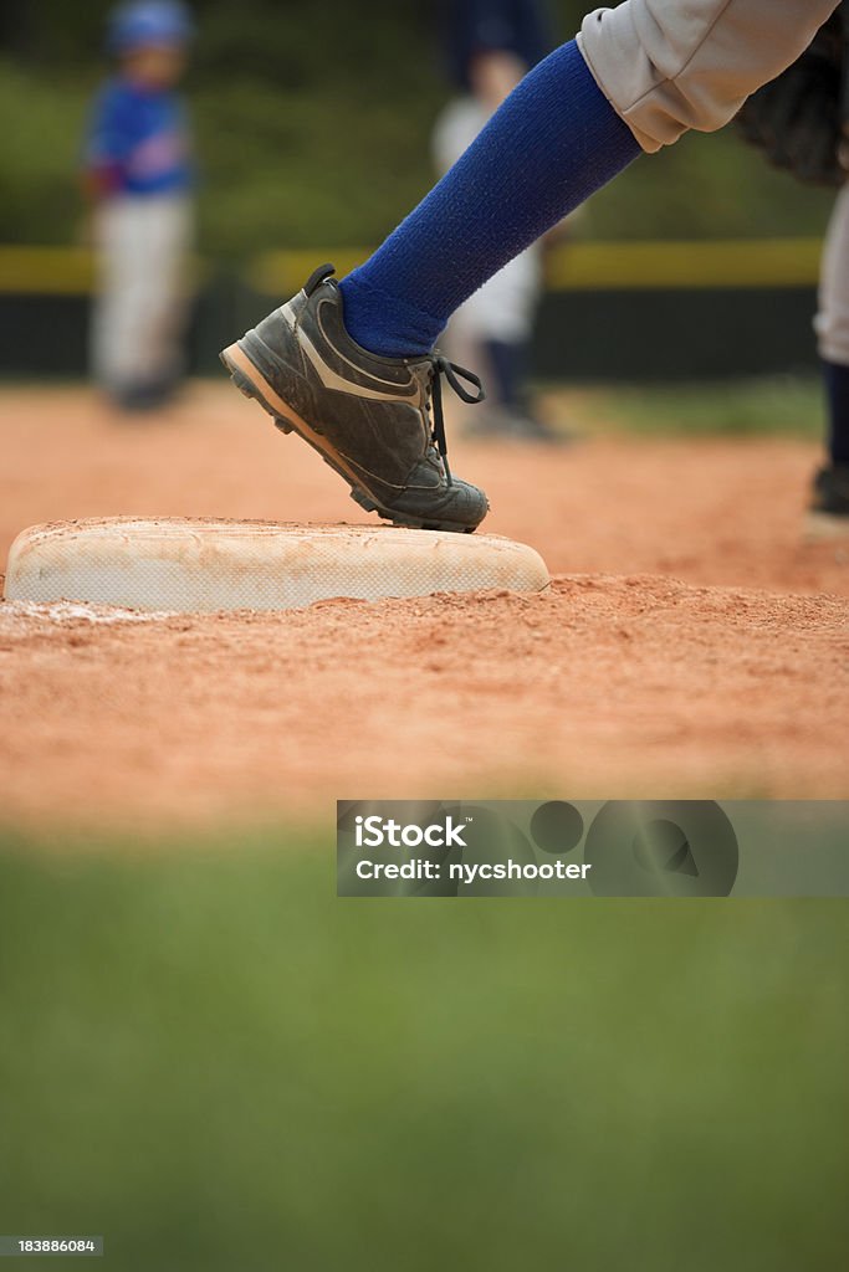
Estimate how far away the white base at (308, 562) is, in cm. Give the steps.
Endpoints: (6, 565), (545, 565)
Real span ≈ 36.8 cm
Span in pixels = 545 − 6 = 539 px
Focal length ≈ 11730 px
Depth = focal length × real span ÷ span in pixels = 11730 × 36.8 ÷ 539 = 800.9 cm
